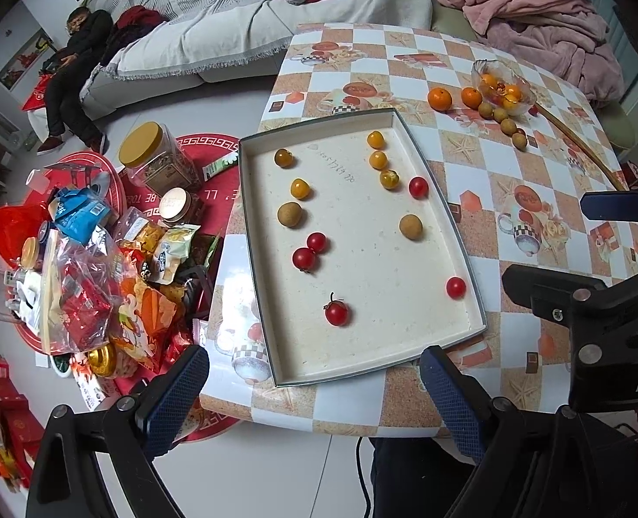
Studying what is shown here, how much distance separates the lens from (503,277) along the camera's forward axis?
0.330 ft

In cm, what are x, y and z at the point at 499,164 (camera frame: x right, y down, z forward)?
(25.6, -13.7, 30.1)

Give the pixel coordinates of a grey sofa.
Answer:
[233, 40]

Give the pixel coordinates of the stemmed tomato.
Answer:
(336, 313)

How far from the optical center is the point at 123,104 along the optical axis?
1127 mm

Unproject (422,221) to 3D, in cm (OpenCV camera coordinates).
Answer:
(11.7, -4.2, 28.4)

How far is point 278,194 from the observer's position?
308 millimetres

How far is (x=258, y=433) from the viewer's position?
73.7 cm

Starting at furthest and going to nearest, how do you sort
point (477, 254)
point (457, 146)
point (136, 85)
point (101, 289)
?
point (136, 85), point (101, 289), point (457, 146), point (477, 254)

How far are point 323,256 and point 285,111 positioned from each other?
0.793 ft

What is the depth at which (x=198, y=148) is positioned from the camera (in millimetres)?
607

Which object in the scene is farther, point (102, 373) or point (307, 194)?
point (102, 373)

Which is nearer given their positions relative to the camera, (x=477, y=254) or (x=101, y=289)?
(x=477, y=254)

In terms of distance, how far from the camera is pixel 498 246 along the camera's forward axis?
269 mm

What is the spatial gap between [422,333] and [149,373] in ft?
1.715

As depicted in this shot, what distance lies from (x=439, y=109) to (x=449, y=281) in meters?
0.264

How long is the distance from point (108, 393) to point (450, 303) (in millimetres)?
674

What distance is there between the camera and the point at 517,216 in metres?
0.277

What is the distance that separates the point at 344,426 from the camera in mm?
227
